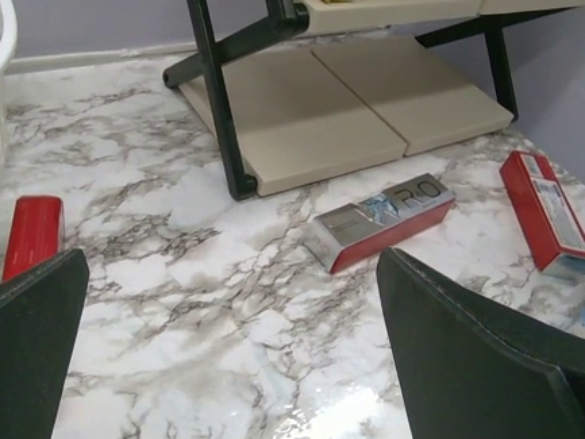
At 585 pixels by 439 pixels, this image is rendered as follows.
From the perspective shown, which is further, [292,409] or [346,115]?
[346,115]

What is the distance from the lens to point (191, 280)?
50.5 centimetres

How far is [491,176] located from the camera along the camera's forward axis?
0.76 m

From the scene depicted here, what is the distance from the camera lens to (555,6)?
0.65m

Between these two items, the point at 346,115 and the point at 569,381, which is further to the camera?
the point at 346,115

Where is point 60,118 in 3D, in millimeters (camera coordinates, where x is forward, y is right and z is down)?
(606, -277, -121)

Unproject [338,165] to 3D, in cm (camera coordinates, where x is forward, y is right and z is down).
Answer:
(64.6, 5.5, -6.6)

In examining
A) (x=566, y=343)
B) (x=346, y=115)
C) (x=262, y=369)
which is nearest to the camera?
(x=566, y=343)

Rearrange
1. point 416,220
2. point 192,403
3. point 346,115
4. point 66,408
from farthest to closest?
1. point 346,115
2. point 416,220
3. point 192,403
4. point 66,408

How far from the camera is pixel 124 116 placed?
63.9cm

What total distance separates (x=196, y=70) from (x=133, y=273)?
279 millimetres

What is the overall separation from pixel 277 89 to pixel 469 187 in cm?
28.9

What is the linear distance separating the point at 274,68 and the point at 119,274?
403 millimetres

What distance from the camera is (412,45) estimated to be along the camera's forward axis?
0.92m

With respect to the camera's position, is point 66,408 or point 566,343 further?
point 66,408

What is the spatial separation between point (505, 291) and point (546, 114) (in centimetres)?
39.8

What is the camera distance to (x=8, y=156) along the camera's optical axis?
547 millimetres

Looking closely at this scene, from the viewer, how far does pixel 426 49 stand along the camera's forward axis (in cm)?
91.9

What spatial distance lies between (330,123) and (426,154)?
0.15 metres

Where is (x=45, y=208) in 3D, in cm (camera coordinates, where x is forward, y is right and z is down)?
(45.0, -21.8, -0.9)

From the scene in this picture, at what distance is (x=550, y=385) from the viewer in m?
0.07

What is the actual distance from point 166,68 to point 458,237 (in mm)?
452

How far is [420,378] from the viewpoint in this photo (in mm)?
118
